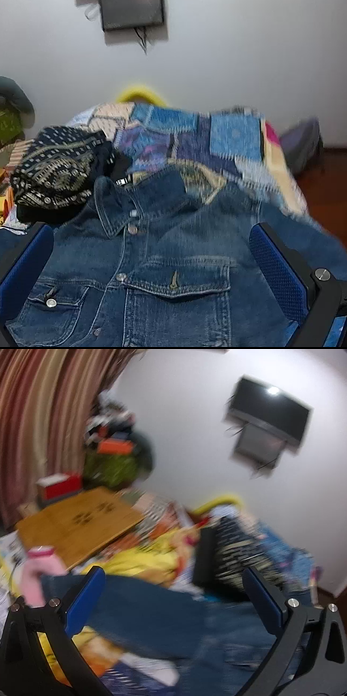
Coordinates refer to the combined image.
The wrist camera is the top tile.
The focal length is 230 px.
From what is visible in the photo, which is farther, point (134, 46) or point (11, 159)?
point (134, 46)

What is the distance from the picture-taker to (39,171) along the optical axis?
0.41 metres

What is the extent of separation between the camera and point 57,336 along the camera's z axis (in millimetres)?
226

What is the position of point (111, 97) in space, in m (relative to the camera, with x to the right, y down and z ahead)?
(-0.432, -0.540, 1.514)

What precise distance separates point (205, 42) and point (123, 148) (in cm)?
105.4

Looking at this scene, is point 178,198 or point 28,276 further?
point 178,198

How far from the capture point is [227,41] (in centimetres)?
129.0

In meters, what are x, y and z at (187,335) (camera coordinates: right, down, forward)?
(0.019, 0.171, 0.197)

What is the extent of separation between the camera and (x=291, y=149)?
138.7cm

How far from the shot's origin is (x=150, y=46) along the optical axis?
132.0 cm

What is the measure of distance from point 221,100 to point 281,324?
4.929 feet

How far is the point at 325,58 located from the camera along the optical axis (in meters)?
1.28

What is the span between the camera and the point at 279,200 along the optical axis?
1.907ft

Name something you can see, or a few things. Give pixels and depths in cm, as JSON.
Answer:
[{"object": "patchwork quilt", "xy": [217, 141], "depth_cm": 76.9}, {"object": "jacket", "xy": [158, 287], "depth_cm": 25.2}]

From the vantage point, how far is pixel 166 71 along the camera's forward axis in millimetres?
1418

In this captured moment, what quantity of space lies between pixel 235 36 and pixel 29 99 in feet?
5.24

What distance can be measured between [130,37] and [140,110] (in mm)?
777

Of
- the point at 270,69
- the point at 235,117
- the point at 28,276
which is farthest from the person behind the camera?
the point at 270,69
